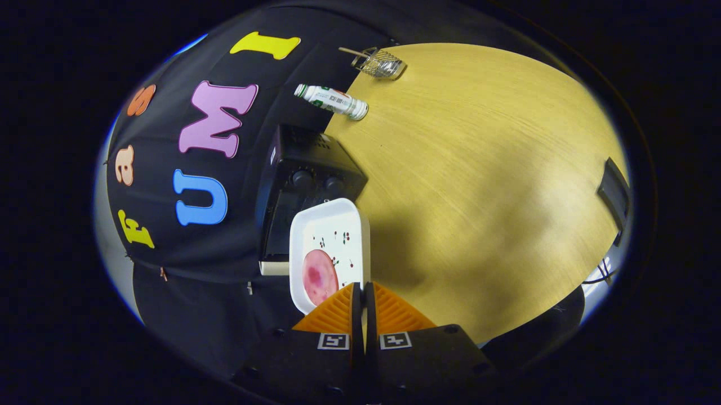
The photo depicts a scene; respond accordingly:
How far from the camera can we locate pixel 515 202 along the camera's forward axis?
0.17 metres

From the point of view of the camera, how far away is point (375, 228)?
36.2cm

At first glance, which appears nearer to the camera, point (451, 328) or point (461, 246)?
point (451, 328)

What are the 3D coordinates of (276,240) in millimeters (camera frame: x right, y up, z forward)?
(-206, -81, 387)

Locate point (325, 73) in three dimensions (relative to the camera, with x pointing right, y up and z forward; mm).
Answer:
(-160, 637, 535)

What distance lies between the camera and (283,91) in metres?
0.52

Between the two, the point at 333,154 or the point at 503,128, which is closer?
the point at 503,128

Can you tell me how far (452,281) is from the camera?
223mm

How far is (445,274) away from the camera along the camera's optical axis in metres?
0.23

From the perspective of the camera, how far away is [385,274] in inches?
12.86

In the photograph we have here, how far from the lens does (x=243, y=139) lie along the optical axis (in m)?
0.57

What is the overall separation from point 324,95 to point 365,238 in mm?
392

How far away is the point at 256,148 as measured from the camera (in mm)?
626

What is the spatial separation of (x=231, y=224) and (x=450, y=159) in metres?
0.99

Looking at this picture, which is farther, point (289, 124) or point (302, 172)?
point (289, 124)

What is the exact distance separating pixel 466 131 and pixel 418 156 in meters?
0.10

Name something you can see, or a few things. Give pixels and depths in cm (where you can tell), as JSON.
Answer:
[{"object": "black toaster oven", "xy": [304, 185], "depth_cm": 30.0}, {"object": "white tray", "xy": [329, 225]}, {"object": "wooden table", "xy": [479, 197], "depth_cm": 20.9}]

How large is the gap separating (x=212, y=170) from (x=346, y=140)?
2.000ft
